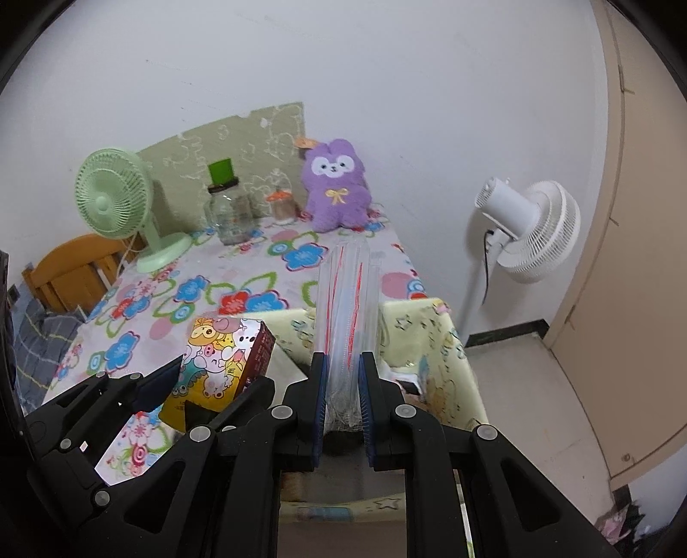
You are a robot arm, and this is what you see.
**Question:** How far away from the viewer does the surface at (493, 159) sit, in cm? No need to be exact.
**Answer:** Estimated at 58 cm.

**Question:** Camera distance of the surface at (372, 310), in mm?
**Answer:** About 141 mm from the camera.

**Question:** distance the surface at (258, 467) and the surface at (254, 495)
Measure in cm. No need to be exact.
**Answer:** I get 1 cm.

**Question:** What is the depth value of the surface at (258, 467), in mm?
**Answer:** It's 54 mm away.

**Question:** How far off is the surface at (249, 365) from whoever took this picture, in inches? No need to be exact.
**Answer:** It's 5 in away.

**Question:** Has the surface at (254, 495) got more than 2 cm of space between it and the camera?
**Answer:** yes

